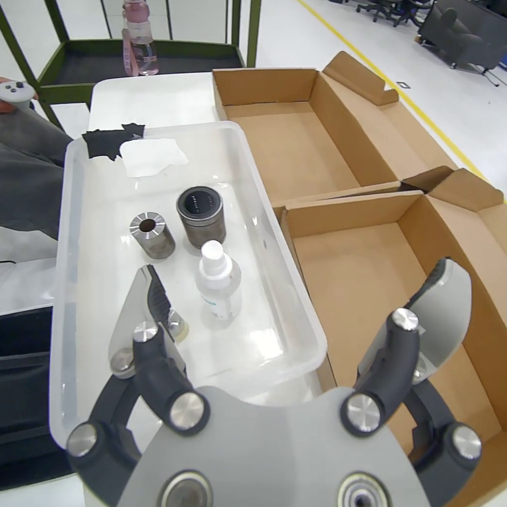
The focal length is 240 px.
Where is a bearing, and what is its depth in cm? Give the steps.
Pixel: (200, 216)
Edges: (181, 221), (223, 211)
Apparent span = sqrt((223 - 181)**2 + (221 - 211)**2) = 43 px
Actual span ~ 4.6 cm
Distance from the camera = focal length * actual span / apparent span = 240 * 4.6 / 43 = 25.7 cm
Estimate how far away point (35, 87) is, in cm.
60.3
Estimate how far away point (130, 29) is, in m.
0.68
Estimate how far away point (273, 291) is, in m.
0.30
